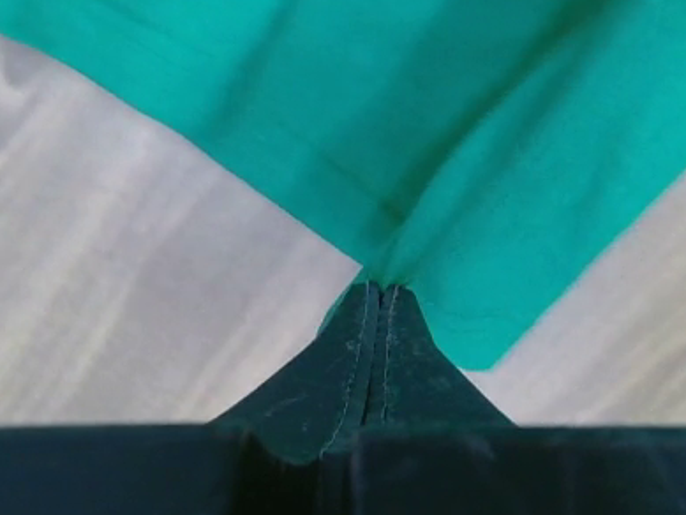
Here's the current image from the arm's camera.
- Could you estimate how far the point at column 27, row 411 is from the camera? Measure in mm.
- 249 millimetres.
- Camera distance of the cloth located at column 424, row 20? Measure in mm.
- 171 millimetres.
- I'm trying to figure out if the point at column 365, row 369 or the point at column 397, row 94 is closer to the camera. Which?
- The point at column 365, row 369.
